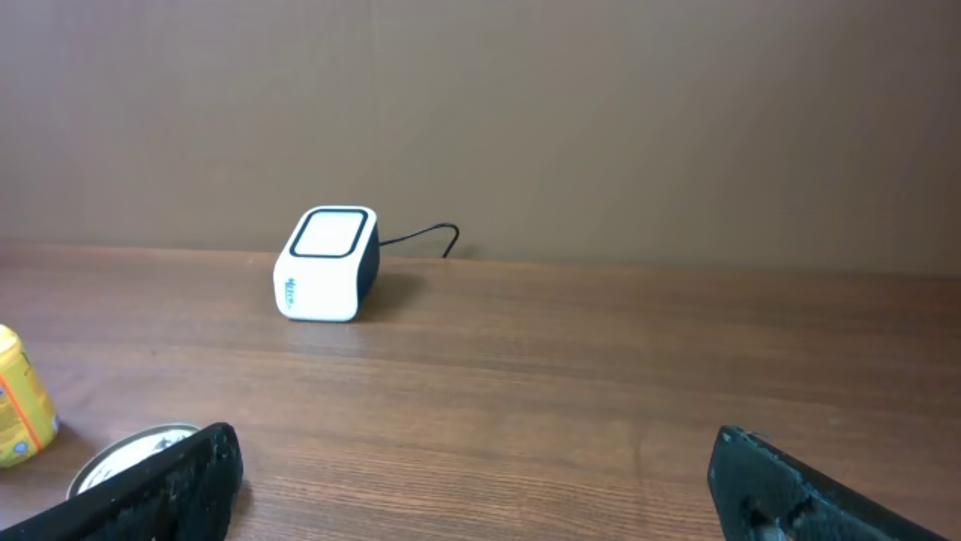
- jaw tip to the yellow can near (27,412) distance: 40.2 cm
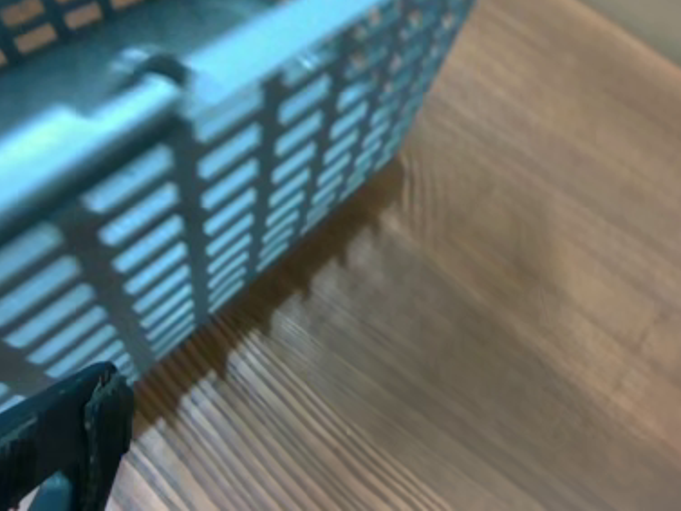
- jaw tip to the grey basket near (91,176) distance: 8.0 cm
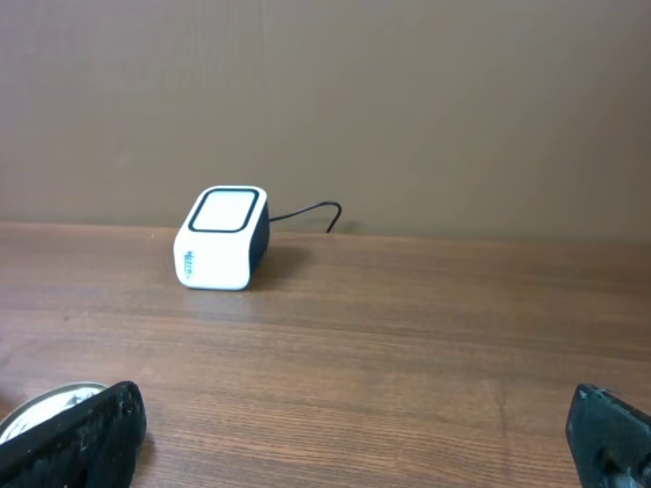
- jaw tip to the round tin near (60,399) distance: 31.1 cm
